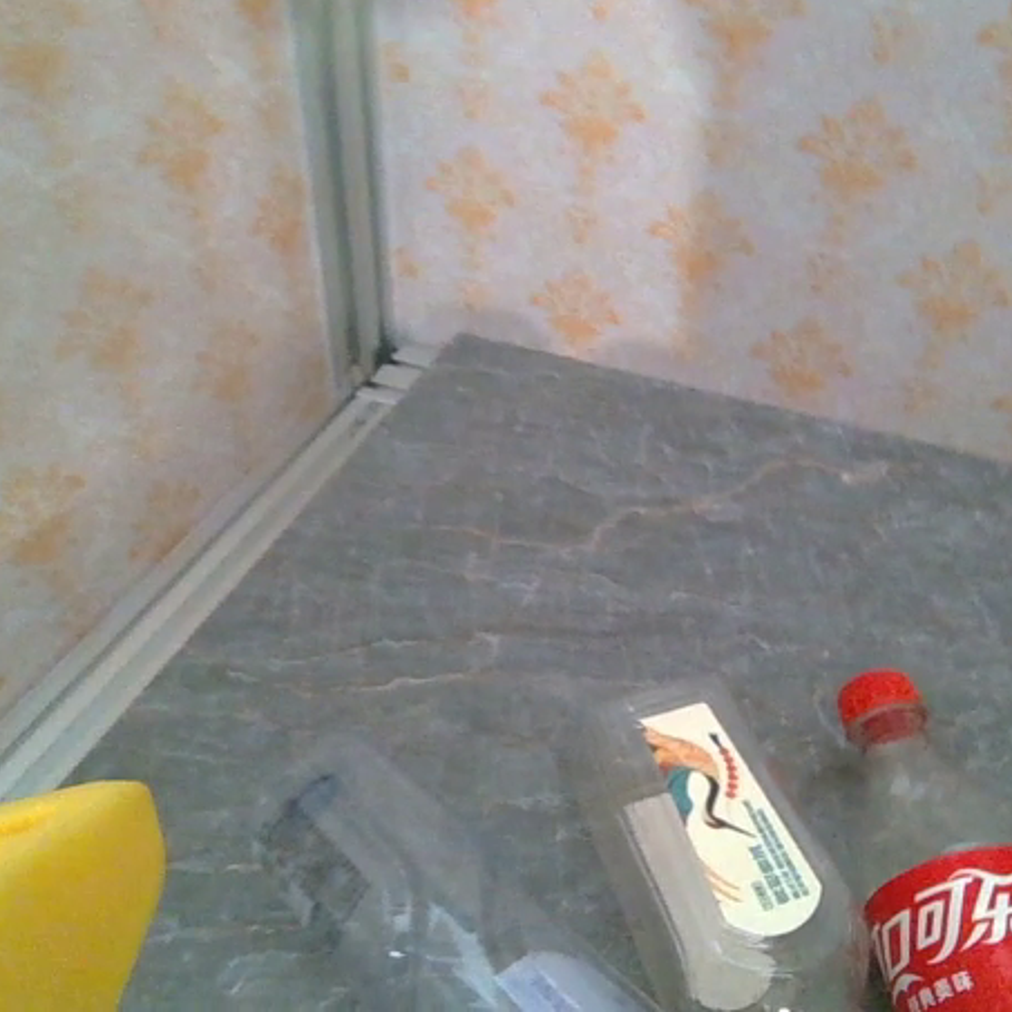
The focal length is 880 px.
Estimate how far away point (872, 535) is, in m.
0.464
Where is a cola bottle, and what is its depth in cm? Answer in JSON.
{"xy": [952, 917], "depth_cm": 25.0}
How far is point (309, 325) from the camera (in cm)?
56.4
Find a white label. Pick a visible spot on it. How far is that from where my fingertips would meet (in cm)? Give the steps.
Where the fingertips would meet: at (587, 803), depth ~ 9.4 cm
White label: at (762, 883), depth ~ 25.4 cm
Forward = object depth - fingertip depth = 25.4 - 9.4 = 16.0 cm
Right of the fingertips ~ 5.3 cm
Down from the fingertips ~ 8.3 cm
Straight-line distance = sqrt(forward**2 + right**2 + down**2) = sqrt(16.0**2 + 5.3**2 + 8.3**2) = 18.8 cm
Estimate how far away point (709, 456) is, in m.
0.507
